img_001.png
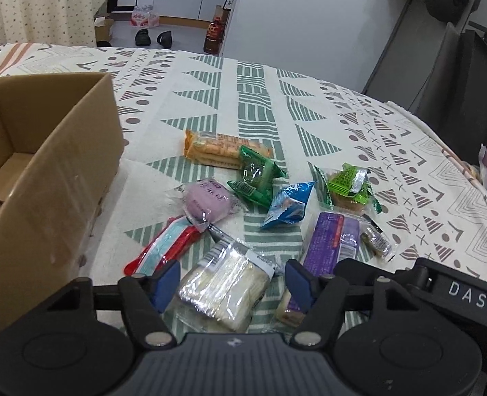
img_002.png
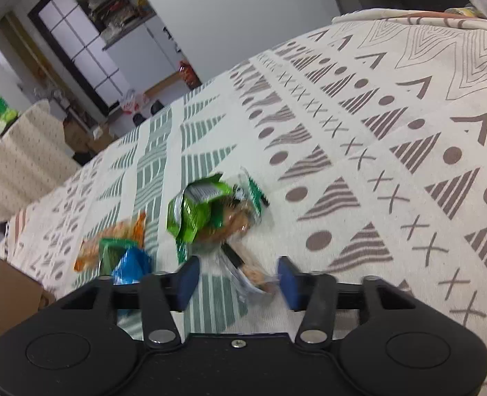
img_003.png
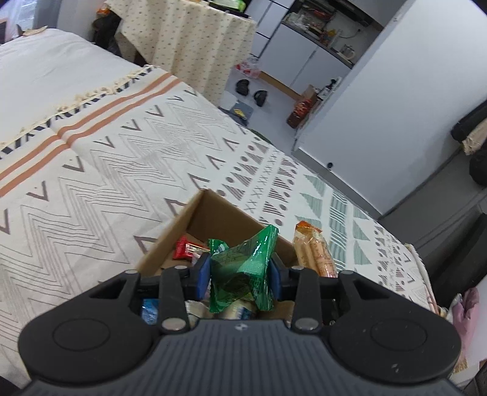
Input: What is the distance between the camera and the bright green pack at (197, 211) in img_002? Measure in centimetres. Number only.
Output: 17.0
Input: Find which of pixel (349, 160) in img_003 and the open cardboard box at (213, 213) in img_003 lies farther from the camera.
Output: pixel (349, 160) in img_003
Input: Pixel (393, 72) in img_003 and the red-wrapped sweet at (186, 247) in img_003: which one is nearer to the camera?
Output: red-wrapped sweet at (186, 247) in img_003
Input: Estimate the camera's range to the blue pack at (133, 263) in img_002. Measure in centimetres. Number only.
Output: 18.5
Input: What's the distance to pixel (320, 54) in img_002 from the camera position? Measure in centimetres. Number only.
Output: 31.7
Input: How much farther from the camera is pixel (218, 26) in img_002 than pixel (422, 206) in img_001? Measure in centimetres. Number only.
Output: 81.4
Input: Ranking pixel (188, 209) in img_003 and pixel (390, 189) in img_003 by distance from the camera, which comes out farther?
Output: pixel (390, 189) in img_003
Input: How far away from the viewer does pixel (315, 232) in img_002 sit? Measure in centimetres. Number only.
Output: 16.3
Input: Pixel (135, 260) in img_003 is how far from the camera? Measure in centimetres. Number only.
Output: 26.0
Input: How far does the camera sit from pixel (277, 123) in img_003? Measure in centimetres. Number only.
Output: 175.4
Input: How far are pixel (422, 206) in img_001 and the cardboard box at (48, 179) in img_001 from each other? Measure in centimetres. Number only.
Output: 42.6
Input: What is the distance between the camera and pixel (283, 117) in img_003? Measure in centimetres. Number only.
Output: 187.2
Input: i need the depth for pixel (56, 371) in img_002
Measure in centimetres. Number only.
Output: 3.4
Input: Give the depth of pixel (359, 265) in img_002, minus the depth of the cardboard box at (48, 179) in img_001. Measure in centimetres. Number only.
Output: 3.3
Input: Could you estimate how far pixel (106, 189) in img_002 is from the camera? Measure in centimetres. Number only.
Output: 37.7
